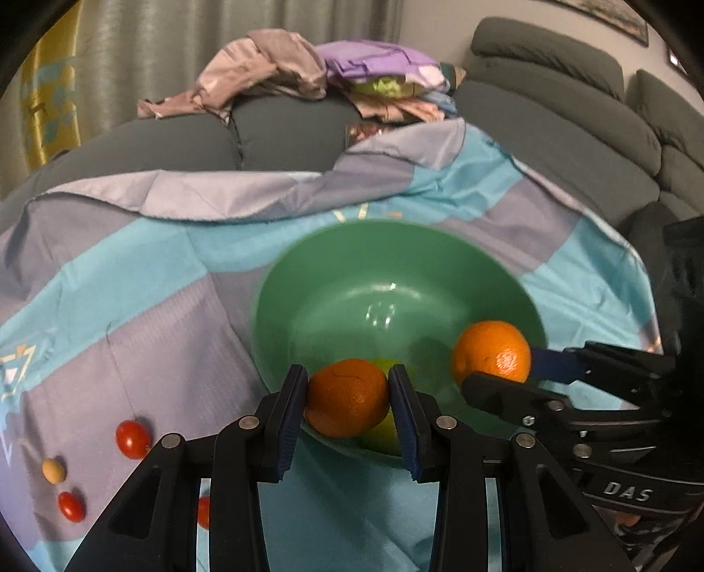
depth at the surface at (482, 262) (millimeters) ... 216
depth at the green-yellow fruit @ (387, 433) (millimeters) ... 149
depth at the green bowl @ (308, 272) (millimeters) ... 219
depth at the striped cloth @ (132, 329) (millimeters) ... 190
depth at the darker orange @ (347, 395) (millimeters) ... 105
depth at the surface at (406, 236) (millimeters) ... 242
